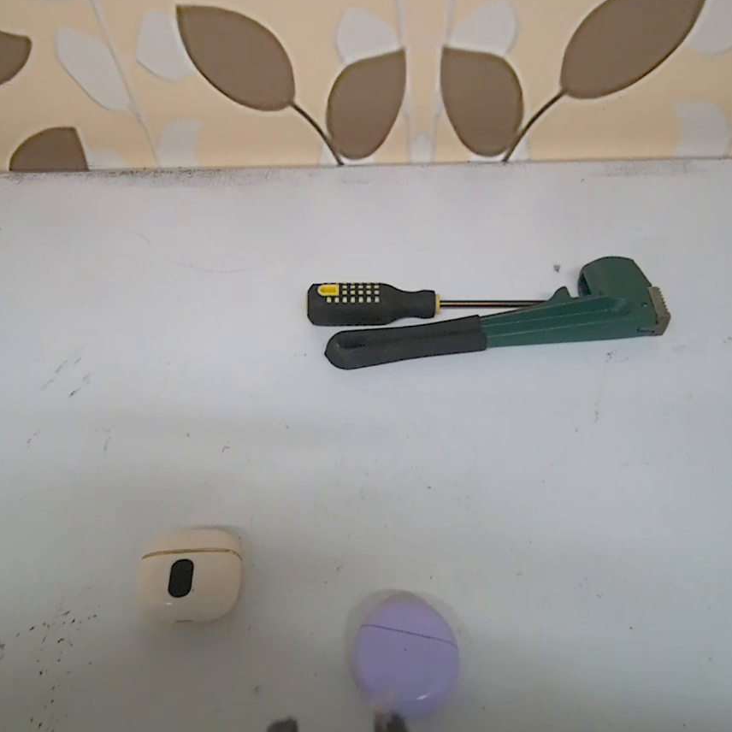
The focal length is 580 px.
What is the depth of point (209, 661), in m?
0.290
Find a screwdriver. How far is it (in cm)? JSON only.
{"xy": [368, 303], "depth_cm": 39.7}
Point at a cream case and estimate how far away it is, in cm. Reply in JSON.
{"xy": [191, 574], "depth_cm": 29.2}
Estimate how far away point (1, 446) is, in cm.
38.6
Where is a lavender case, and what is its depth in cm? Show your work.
Location: (404, 668)
Endpoints: (361, 688), (451, 628)
Apparent span = sqrt((451 - 361)**2 + (688 - 628)**2) = 108 px
Actual span ~ 4.8 cm
Depth = focal length * actual span / apparent span = 580 * 4.8 / 108 = 25.8 cm
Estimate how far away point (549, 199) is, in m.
0.488
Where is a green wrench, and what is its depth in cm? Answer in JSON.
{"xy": [496, 330], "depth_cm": 38.3}
